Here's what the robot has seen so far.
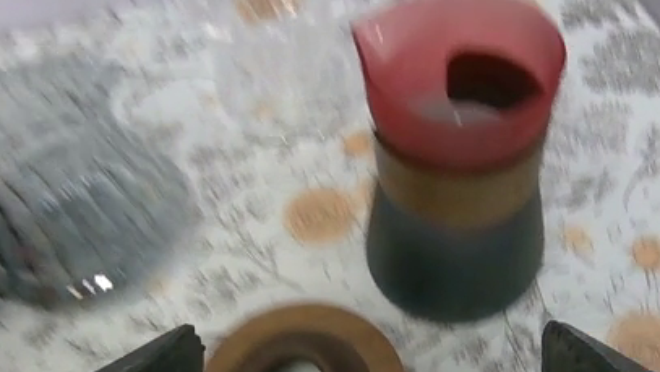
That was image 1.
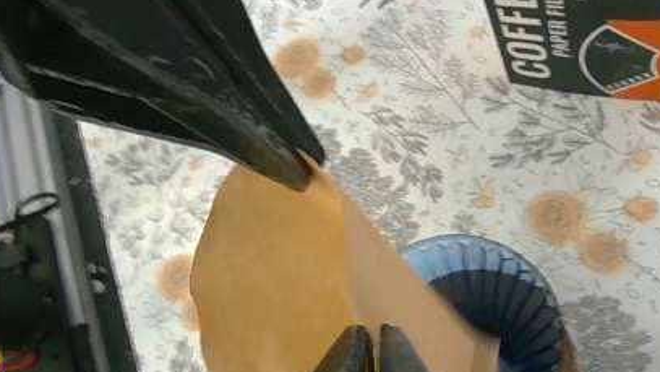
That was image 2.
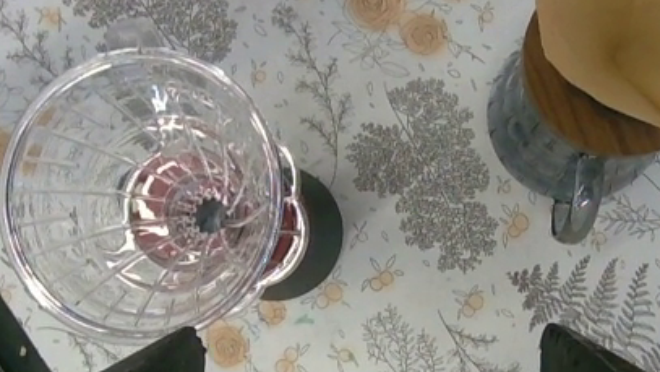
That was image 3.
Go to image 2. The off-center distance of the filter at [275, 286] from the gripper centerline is 2.7 cm left.
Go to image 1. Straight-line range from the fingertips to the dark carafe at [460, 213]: 10.8 cm.
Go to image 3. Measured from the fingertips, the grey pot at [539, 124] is 23.7 cm away.
